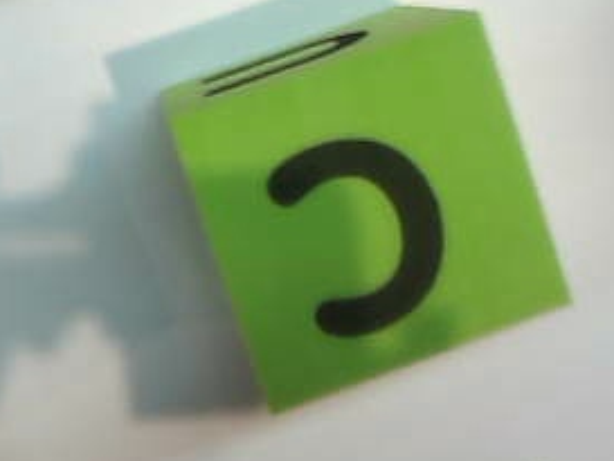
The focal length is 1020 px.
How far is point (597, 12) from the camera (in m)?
0.212
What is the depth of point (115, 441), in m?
0.208
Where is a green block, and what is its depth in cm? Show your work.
Pixel: (354, 163)
Edge pixels: (213, 253), (521, 143)
Size in the image = sqrt((521 - 213)^2 + (253 - 143)^2) = 327 px
Actual size ≈ 5.1 cm
Distance from the camera = focal length * actual size / size in the image = 1020 * 5.1 / 327 = 15.9 cm
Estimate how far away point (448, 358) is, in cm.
21.5
